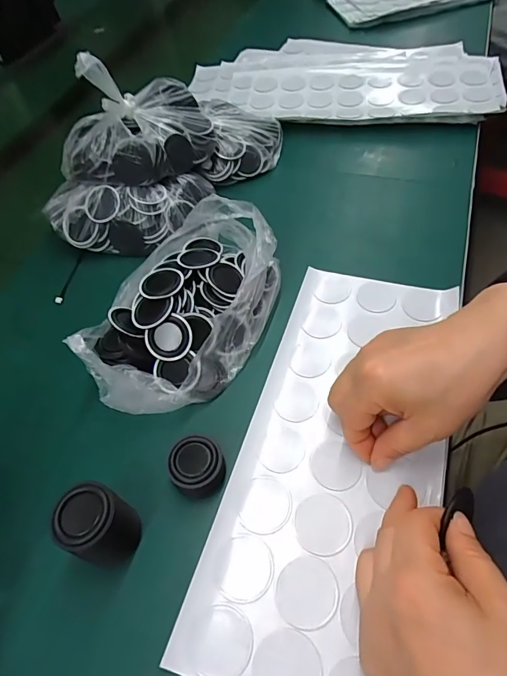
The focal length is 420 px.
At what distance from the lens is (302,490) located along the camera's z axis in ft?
0.973

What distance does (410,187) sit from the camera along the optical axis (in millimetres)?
489

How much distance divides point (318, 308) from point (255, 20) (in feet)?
2.726

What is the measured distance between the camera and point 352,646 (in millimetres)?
244

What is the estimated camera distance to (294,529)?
0.283 meters

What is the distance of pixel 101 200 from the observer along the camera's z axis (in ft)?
1.416

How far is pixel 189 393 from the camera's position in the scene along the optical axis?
33.3 cm

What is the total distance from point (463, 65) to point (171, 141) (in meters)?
0.446

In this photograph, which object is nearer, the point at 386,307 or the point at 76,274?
the point at 386,307

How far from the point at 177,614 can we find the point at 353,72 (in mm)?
687

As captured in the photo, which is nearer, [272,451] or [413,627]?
[413,627]

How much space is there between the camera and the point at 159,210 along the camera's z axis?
437 mm

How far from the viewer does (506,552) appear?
0.320m

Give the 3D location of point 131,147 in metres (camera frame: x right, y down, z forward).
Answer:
(-0.120, -0.187, 0.416)

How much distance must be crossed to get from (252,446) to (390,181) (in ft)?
1.160

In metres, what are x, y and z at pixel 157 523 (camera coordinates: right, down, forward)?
(-0.067, 0.130, 0.296)

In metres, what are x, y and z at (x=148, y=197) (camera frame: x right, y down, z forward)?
(-0.108, -0.144, 0.434)

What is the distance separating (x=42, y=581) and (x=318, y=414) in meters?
0.220

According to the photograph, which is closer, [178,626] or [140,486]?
[178,626]

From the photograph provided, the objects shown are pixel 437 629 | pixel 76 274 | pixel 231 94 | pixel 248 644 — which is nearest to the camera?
pixel 437 629

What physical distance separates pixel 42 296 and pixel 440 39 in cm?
80.6

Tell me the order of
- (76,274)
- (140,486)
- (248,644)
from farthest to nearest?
(76,274) → (140,486) → (248,644)

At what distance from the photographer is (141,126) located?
1.427 ft
